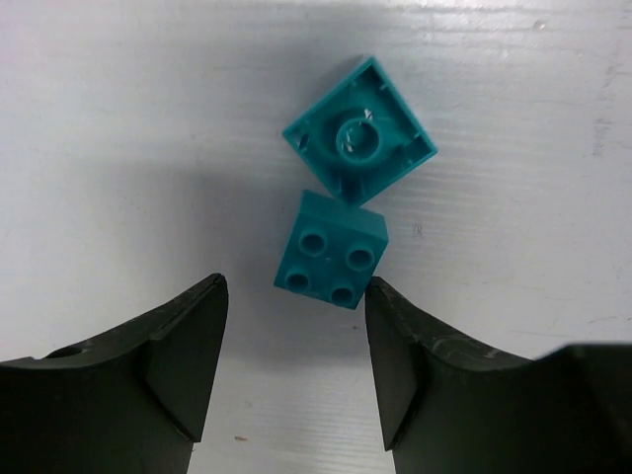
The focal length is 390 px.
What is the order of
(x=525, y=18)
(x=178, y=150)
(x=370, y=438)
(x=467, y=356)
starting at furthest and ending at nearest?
(x=370, y=438), (x=178, y=150), (x=525, y=18), (x=467, y=356)

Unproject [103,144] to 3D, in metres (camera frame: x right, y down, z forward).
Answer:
(-0.073, -0.034, 0.137)

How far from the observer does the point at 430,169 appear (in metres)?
0.133

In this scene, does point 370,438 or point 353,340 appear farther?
point 370,438

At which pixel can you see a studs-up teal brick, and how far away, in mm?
(331, 251), 130 mm

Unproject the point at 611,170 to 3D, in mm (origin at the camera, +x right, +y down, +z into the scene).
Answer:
(101, -24, 128)

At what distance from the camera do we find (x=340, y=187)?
11.7 cm

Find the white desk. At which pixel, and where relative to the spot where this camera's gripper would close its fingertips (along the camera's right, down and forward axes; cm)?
[118,128], offset (-6.1, -5.6, -1.5)

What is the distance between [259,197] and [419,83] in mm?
66

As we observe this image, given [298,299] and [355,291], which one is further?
[298,299]

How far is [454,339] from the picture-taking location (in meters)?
0.085

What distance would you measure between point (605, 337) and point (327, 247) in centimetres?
12.9

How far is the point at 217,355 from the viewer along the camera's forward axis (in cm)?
13.3

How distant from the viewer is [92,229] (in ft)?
0.507

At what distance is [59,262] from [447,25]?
0.171 meters

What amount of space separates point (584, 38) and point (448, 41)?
3.8 centimetres

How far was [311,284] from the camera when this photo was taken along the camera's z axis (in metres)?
0.136

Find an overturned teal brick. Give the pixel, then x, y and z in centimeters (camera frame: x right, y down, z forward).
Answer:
[359, 131], at (1.5, -3.1, 11.1)

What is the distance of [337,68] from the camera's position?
120mm

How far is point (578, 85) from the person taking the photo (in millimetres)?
117
